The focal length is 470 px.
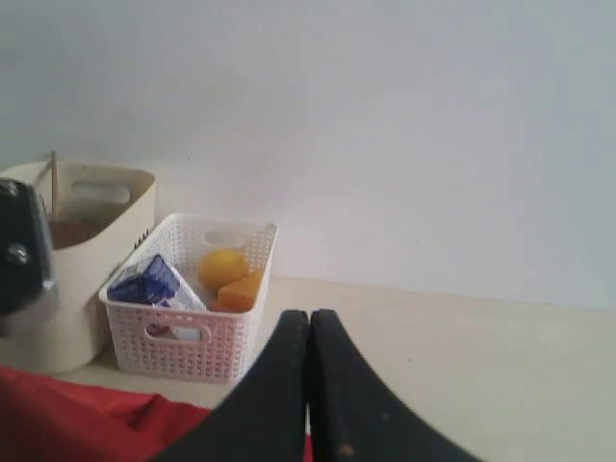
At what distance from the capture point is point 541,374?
0.522 m

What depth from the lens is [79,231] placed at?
54.6cm

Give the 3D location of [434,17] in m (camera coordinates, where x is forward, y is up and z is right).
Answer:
(0.521, 0.212, 0.140)

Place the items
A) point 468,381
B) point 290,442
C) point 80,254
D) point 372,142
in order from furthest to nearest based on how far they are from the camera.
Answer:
1. point 372,142
2. point 468,381
3. point 80,254
4. point 290,442

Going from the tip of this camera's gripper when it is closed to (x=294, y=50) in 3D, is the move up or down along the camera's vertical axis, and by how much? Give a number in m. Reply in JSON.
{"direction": "up", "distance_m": 0.219}

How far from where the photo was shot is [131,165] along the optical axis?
0.615 metres

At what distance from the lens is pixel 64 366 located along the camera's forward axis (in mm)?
459

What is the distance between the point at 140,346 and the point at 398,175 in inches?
13.86

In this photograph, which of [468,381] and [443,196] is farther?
[443,196]

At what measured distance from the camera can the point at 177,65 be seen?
562 millimetres

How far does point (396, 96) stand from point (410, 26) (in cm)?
7.6

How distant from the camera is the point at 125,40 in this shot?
55.7 cm

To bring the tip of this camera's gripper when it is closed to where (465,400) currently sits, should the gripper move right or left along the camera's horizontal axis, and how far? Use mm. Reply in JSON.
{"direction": "right", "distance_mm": 157}

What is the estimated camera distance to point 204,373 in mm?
466

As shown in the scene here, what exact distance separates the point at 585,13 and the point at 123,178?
1.868 feet

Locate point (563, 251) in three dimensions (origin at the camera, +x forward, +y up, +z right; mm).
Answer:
(613, -50, 330)

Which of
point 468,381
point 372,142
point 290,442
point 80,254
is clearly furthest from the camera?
point 372,142

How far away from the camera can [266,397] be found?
0.253 ft

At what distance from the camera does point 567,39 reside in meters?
0.518

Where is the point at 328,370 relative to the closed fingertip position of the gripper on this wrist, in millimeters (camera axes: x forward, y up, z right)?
(-33, 5, 3)

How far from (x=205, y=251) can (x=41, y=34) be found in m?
0.324

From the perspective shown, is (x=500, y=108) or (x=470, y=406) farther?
(x=500, y=108)

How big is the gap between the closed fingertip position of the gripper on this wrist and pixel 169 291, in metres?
0.369

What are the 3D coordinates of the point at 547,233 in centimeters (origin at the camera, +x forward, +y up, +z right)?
(60.5, -2.7, 30.5)

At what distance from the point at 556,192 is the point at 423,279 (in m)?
0.196

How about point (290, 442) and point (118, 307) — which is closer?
point (290, 442)

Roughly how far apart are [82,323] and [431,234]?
1.369 ft
